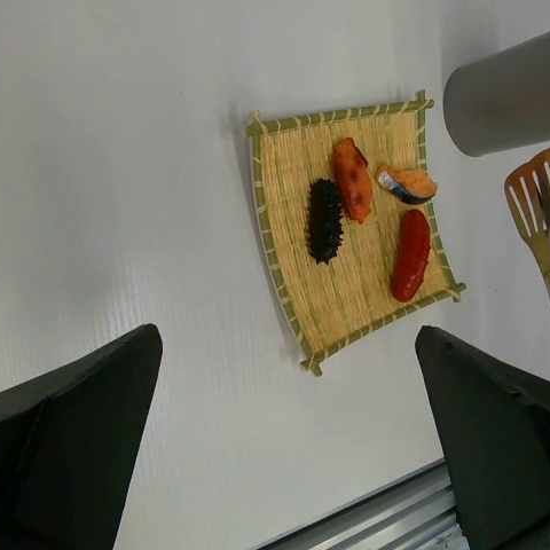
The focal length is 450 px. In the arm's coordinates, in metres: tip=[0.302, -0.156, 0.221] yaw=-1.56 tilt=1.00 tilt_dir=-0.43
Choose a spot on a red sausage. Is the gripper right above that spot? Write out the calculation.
Red sausage: pixel (414, 249)
Where the gripper would land: (134, 302)
Gap right in the image ≈ 0.263 m
Gap up in the image ≈ 0.049 m
Image right, in the arm's axes = (cos(yaw), sin(yaw)) = (cos(-1.56), sin(-1.56)) = (0.011, -1.000)
Image up, in the arm's axes = (-sin(yaw), cos(yaw)) = (1.000, 0.011)
Move = gap right × image right + gap up × image up = 0.263 × (0.011, -1.000) + 0.049 × (1.000, 0.011) = (0.052, -0.262) m
Target = tip + move = (0.302, -0.156) + (0.052, -0.262) = (0.354, -0.418) m
Distance to move = √(0.052² + (-0.262)²) = 0.267 m
Lined up (within 0.02 m)? 0.267 ≥ 0.02, so no
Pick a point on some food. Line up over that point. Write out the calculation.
Food: pixel (350, 163)
Where the gripper would land: (134, 302)
Gap right in the image ≈ 0.179 m
Gap up in the image ≈ 0.123 m
Image right, in the arm's axes = (cos(yaw), sin(yaw)) = (cos(-1.56), sin(-1.56)) = (0.011, -1.000)
Image up, in the arm's axes = (-sin(yaw), cos(yaw)) = (1.000, 0.011)
Move = gap right × image right + gap up × image up = 0.179 × (0.011, -1.000) + 0.123 × (1.000, 0.011) = (0.125, -0.178) m
Target = tip + move = (0.302, -0.156) + (0.125, -0.178) = (0.427, -0.334) m
Distance to move = √(0.125² + (-0.178)²) = 0.218 m
Lined up before the move (within 0.02 m)? 0.218 ≥ 0.02, so no
